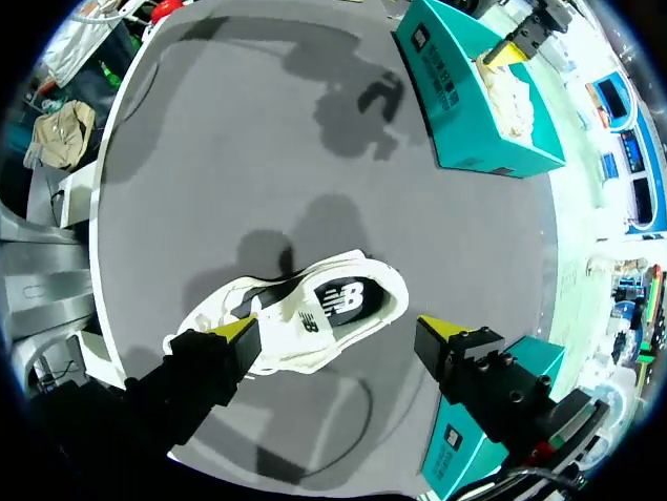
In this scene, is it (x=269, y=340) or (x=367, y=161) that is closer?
(x=269, y=340)

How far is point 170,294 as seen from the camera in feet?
0.845

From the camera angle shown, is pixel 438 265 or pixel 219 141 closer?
pixel 219 141

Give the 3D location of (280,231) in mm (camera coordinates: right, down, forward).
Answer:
(-69, -25, 286)

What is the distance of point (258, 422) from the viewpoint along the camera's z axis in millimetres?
277

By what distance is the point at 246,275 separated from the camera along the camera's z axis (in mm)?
278

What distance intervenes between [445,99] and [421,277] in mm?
292

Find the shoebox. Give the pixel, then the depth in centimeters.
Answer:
(459, 104), 23.8 centimeters

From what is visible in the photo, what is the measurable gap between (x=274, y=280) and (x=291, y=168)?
0.153 meters

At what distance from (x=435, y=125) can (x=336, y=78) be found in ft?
0.618

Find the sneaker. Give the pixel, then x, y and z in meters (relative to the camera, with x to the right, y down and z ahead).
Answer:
(313, 315), at (-0.018, 0.060, 0.198)

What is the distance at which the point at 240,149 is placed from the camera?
0.899 ft

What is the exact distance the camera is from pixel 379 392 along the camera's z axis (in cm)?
31.1

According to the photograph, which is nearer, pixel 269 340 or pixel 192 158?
pixel 269 340

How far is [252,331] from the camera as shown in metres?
0.100

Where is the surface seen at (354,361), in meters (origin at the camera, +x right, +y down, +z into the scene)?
(0.031, 0.167, 0.303)

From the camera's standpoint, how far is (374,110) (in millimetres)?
308

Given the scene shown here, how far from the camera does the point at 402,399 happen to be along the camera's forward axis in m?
0.318

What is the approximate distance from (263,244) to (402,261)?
0.197m
